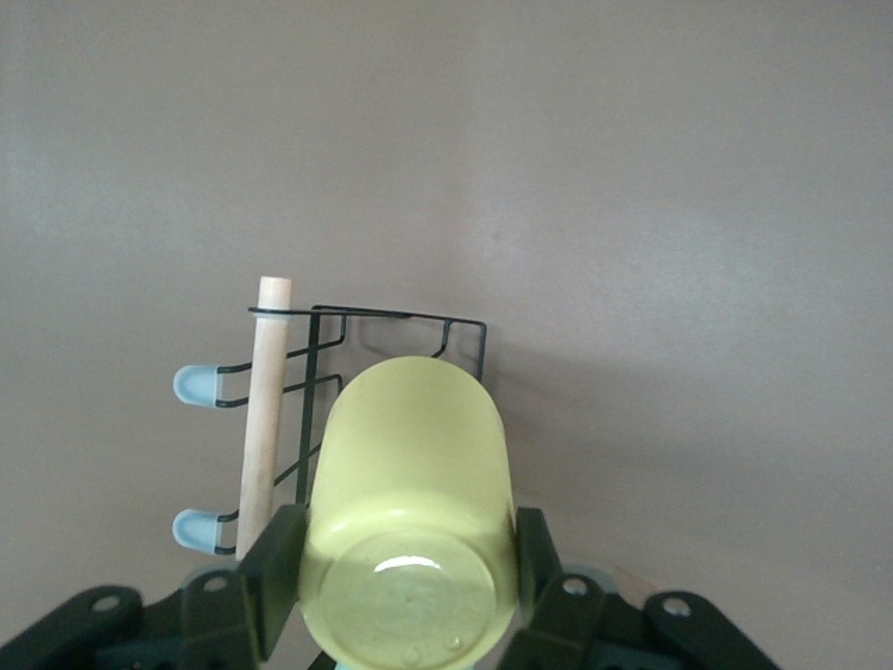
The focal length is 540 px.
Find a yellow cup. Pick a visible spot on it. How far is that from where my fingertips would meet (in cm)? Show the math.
Where the fingertips would meet: pixel (414, 533), depth ≈ 16.4 cm
Yellow cup: pixel (408, 586), depth ≈ 13.5 cm
Forward = object depth − fingertip depth = 13.5 − 16.4 = -2.9 cm
Right of the fingertips ≈ 0.0 cm
Down from the fingertips ≈ 0.3 cm
Straight-line distance = √(forward² + right² + down²) = √((-2.9)² + 0.0² + 0.3²) = 2.9 cm
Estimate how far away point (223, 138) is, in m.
0.43
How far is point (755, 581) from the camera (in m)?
0.34
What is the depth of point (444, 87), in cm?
38.4
